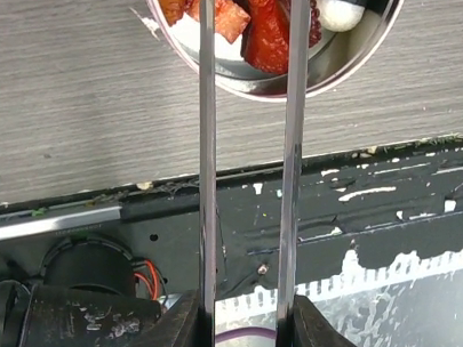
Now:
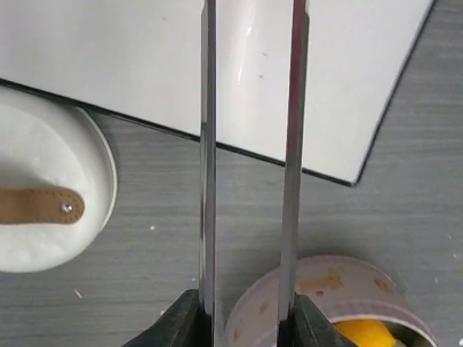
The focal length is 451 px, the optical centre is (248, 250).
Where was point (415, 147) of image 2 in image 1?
out of view
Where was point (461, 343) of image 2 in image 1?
out of view
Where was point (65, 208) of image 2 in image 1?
out of view
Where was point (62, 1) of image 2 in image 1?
out of view
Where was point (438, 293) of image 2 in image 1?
out of view
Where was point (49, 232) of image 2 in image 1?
out of view
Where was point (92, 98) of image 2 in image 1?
out of view
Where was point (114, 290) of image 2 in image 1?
out of view
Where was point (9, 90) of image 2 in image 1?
out of view
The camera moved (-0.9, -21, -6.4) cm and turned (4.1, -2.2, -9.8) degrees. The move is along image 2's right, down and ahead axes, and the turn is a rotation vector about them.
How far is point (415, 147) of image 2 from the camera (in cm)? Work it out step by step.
Same point in image 1: out of view, so can't triangulate
Depth by eye ~ 27.2 cm
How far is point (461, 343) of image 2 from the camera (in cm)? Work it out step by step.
Same point in image 1: out of view, so can't triangulate
Depth by eye ~ 36.0 cm
